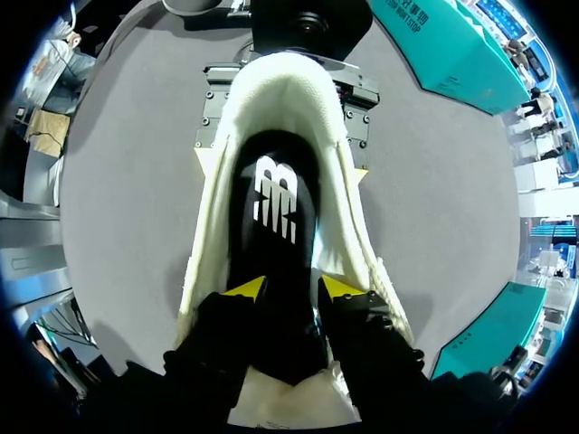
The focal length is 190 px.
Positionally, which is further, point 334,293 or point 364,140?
point 364,140

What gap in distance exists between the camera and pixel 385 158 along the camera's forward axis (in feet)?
0.590

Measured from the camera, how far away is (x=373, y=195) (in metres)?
0.176

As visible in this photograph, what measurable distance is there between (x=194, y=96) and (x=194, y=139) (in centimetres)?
5.7

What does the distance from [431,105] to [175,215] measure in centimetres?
35.0

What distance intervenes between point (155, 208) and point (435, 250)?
1.037 feet

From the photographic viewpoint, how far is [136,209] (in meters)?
0.155

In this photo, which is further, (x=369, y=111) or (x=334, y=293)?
(x=369, y=111)

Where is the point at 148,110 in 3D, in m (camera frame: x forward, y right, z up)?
(0.160, -0.175, 0.118)

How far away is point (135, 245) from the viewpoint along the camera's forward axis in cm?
15.3

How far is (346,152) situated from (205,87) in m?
0.189

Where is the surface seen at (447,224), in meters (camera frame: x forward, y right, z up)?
(0.184, 0.194, -0.020)

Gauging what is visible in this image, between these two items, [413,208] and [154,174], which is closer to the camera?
[154,174]

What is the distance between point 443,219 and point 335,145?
8.09 inches

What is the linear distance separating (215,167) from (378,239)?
0.526 ft

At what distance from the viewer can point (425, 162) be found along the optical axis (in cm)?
18.5

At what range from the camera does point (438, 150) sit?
0.617ft

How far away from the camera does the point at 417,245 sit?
17.9 centimetres

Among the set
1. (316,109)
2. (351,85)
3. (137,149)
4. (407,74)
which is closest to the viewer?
(316,109)

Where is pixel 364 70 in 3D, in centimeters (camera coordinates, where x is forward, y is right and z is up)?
(18.5, 8.9, 17.6)

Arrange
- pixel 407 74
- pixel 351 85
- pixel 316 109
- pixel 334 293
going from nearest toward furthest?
pixel 316 109
pixel 334 293
pixel 351 85
pixel 407 74

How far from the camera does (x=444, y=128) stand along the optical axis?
0.192 m

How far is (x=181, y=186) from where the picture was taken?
0.529 ft
